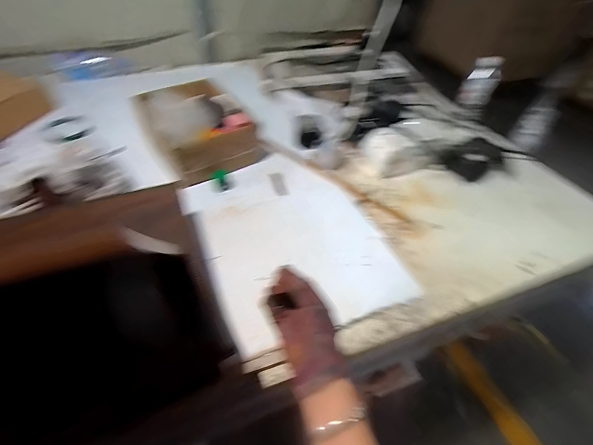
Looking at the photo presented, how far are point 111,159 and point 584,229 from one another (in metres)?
1.30

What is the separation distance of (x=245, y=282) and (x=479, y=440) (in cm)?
120.4

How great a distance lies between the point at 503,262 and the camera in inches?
27.47

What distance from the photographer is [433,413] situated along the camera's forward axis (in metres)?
1.40

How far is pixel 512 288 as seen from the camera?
2.143 feet

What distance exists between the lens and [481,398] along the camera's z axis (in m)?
1.31

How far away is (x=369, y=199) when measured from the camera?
86.5 centimetres

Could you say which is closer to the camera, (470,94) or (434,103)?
(470,94)

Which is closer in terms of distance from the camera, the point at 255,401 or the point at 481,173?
the point at 255,401

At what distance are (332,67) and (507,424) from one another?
5.428 feet

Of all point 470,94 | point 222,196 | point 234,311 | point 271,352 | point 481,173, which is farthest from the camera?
point 470,94

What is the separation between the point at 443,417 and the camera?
1367 mm

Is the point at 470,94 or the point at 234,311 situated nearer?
the point at 234,311

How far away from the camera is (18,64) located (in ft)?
4.67

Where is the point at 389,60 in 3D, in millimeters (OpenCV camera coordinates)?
(372, -653, 1258)

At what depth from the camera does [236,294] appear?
71.2 cm

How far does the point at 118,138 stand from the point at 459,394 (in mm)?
1665

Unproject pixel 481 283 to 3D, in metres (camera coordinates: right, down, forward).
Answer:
(0.398, 0.131, 0.669)

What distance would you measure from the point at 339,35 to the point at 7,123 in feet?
4.50

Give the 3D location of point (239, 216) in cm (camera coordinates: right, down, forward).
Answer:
(-14.6, -1.5, 79.2)

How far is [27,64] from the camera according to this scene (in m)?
1.43

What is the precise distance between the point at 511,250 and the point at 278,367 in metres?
0.60

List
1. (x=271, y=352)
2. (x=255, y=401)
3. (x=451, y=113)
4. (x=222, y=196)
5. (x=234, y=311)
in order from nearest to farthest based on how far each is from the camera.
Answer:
(x=271, y=352) → (x=255, y=401) → (x=234, y=311) → (x=222, y=196) → (x=451, y=113)
